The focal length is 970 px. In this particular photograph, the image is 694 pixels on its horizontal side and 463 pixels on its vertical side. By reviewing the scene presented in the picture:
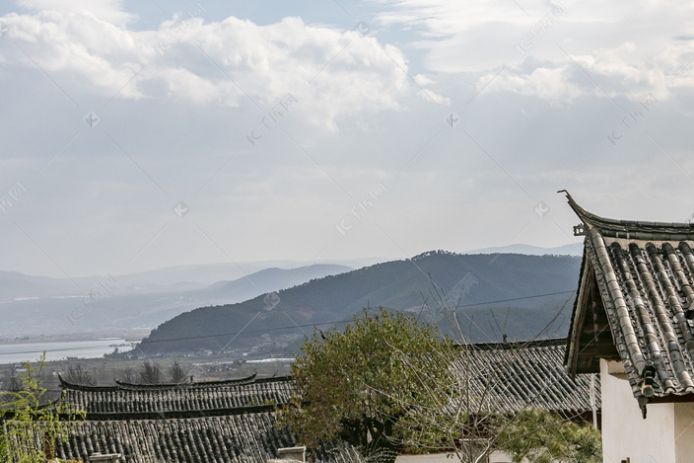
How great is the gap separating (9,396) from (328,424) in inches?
374

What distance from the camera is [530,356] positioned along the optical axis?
35544 mm

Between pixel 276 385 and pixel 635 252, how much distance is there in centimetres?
2749

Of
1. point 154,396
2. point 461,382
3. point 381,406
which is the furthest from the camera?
point 154,396

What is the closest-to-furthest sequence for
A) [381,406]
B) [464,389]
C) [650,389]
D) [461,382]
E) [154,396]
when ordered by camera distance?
1. [650,389]
2. [464,389]
3. [461,382]
4. [381,406]
5. [154,396]

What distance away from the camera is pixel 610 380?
14317mm

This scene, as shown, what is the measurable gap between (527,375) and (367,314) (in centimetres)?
732

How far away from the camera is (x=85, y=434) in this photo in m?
29.2

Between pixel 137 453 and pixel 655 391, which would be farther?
pixel 137 453

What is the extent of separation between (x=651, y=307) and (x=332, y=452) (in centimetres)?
2005

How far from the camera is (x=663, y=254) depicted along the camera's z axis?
12.9 m

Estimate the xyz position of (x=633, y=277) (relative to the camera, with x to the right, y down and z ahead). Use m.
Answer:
(3.59, 0.58, 12.30)

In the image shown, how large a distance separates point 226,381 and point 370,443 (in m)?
10.9

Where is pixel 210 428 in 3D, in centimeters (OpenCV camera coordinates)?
(-438, 633, 3099)

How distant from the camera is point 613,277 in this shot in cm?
1206

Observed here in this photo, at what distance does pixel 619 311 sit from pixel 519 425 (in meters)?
12.8

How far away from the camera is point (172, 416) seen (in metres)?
31.4

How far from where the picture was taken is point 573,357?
14.3 meters

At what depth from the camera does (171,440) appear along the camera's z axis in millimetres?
30180

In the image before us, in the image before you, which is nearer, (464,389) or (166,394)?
(464,389)

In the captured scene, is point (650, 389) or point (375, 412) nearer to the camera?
point (650, 389)

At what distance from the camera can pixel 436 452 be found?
101 feet

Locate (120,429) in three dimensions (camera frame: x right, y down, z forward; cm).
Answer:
(-703, 616, 2997)
